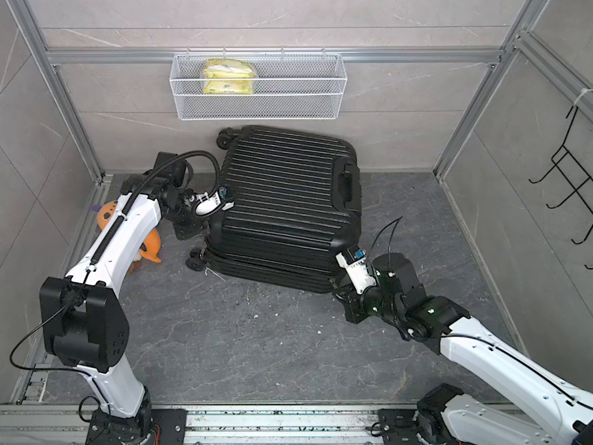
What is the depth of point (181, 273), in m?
0.993
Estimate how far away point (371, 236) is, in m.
1.076
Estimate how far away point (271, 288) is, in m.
0.961
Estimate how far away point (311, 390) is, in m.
0.803
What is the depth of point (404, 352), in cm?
85.8
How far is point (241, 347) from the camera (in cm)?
86.7
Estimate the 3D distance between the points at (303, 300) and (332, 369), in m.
0.178
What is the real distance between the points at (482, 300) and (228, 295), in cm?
66.4
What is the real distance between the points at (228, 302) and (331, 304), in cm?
26.8
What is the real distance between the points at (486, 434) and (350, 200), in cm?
50.8
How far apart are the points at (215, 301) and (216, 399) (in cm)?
23.0
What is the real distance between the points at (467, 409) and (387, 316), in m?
0.191
